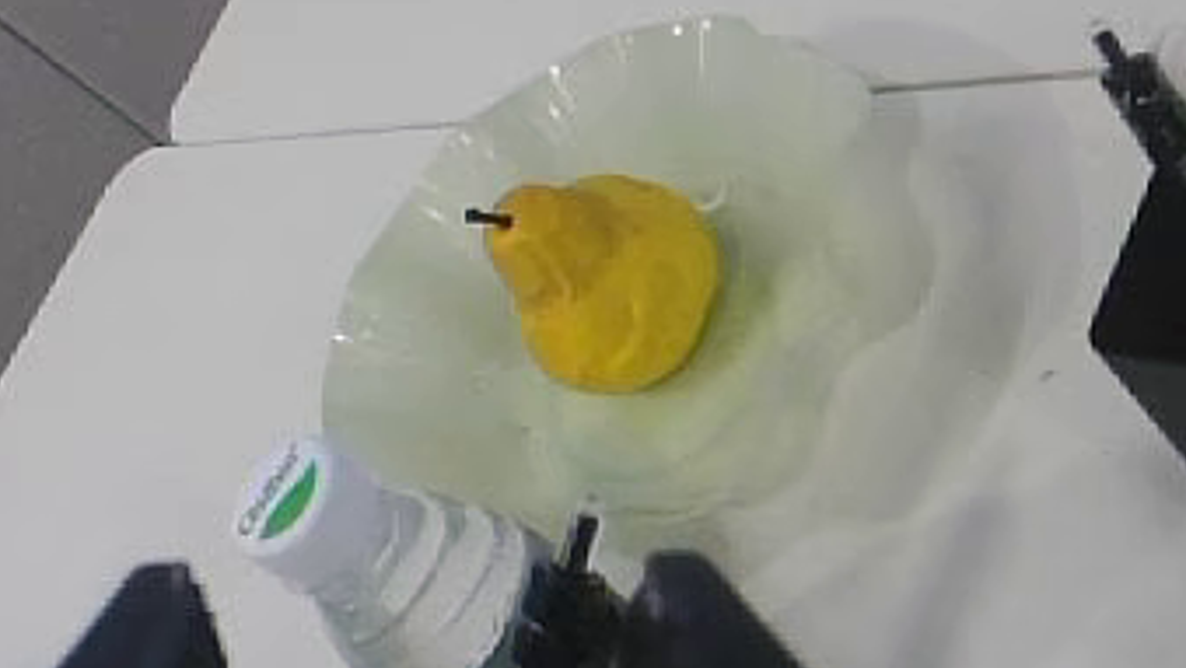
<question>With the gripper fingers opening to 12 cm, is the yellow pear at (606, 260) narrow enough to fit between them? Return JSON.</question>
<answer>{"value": true}</answer>
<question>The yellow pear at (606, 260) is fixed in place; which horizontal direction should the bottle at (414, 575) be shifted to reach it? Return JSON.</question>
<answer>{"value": "right"}</answer>
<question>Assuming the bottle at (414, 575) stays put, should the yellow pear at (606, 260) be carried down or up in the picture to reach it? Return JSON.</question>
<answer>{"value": "down"}</answer>
